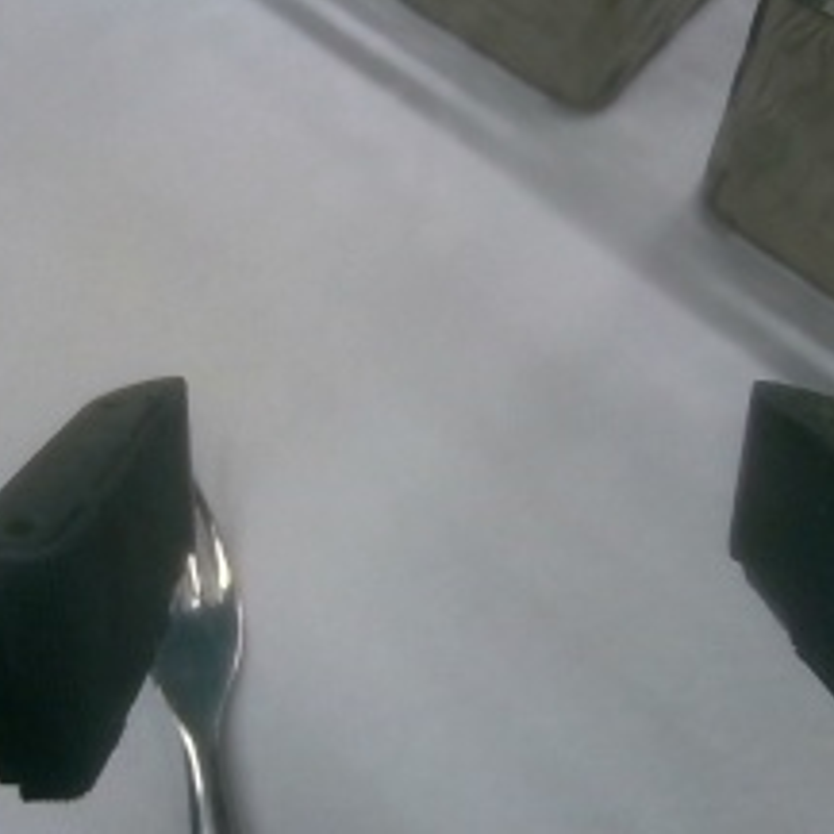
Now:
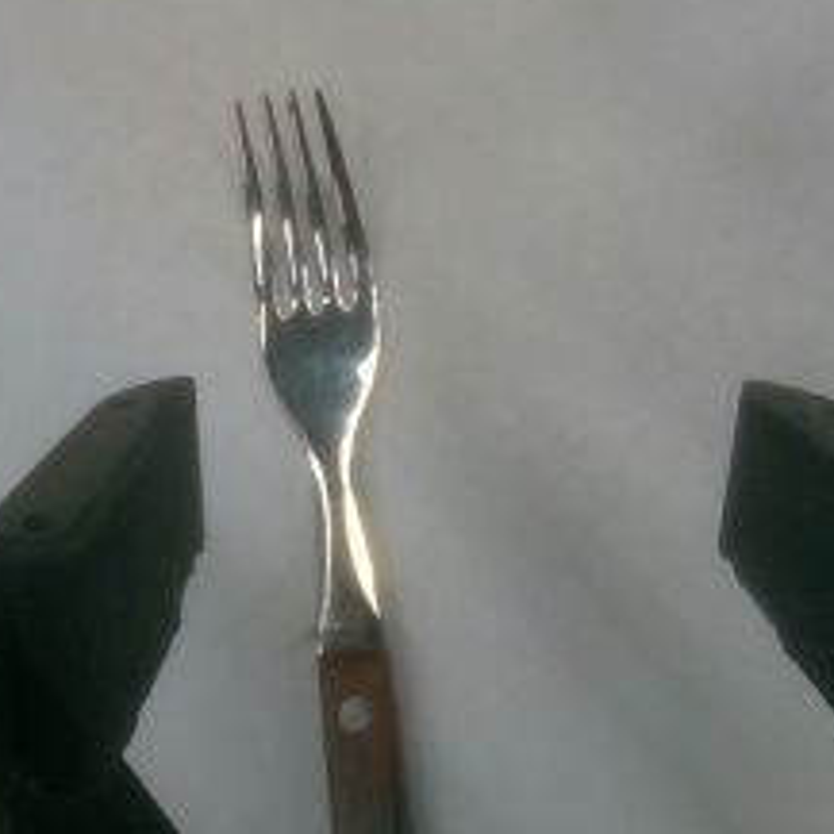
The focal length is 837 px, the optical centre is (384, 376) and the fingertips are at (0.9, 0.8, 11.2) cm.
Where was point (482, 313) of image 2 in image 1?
[327, 598]
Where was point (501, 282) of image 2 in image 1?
[342, 569]
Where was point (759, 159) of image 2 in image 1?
[553, 434]
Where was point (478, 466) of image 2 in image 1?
[331, 735]
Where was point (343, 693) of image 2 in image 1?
out of view
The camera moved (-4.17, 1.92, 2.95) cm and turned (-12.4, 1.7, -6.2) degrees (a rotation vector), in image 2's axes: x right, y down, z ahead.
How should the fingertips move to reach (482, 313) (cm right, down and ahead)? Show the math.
Match in image 1: (327, 598)
Lens distortion: small
Corrected for the turn = (327, 598) rotated by (12.4, -1.7, 6.2) degrees = (291, 404)
Parallax in x = 291 - 482 = -191 px
Pixels from centre = 291 - 384 = -93 px
Depth = (focal length × move right - pixels from centre × move ahead) / parallax = (837 × (-4.17) - (-93) × 2.95) / (-191) = (-3490.29 - (-274.35)) / (-191) = -3215.94 / (-191) = 16.8 cm
Right of the camera = (x - centre x) × depth / focal length = (482 - 384) × 16.8 / 837 = 2.0 cm
Down from the camera = (y - centre y) × depth / focal length = (313 - 376) × 16.8 / 837 = -1.3 cm
From the fingertips = (right, down, depth) - fingertips = (2.0, -1.3, 16.8) - (0.9, 0.8, 11.2) = (1.1, -2.1, 5.6) cm
Between the fingers? no
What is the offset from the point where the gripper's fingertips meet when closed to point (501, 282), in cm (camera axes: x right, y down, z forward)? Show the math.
Match in image 1: (342, 569)
Lens distortion: small
Corrected for the turn = (342, 569) rotated by (12.4, -1.7, 6.2) degrees = (308, 378)
Parallax in x = 308 - 501 = -193 px
Pixels from centre = 308 - 384 = -76 px
Depth = (focal length × move right - pixels from centre × move ahead) / parallax = (837 × (-4.17) - (-76) × 2.95) / (-193) = (-3490.29 - (-224.2)) / (-193) = -3266.09 / (-193) = 16.9 cm
Right of the camera = (x - centre x) × depth / focal length = (501 - 384) × 16.9 / 837 = 2.4 cm
Down from the camera = (y - centre y) × depth / focal length = (282 - 376) × 16.9 / 837 = -1.9 cm
From the fingertips = (right, down, depth) - fingertips = (2.4, -1.9, 16.9) - (0.9, 0.8, 11.2) = (1.5, -2.7, 5.7) cm
Between the fingers? no
